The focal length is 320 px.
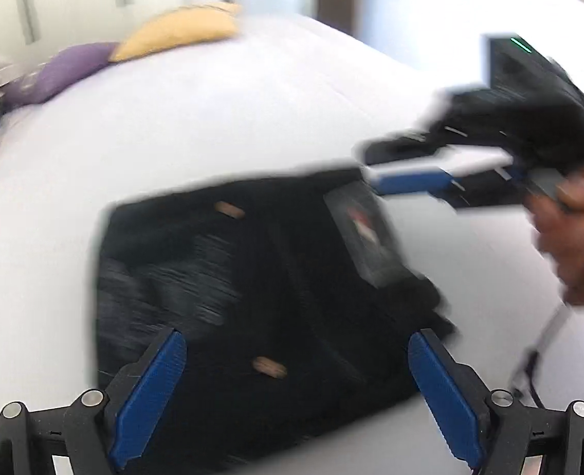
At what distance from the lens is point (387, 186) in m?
0.225

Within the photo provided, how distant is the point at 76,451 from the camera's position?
0.157 feet

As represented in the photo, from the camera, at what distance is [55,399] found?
0.694 feet

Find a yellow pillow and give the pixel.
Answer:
(182, 31)

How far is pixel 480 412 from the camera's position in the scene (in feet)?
0.205

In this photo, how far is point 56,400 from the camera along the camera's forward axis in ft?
0.692

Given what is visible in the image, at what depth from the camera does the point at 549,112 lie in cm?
12.9

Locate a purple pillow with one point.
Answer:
[58,71]

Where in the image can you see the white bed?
[48, 202]
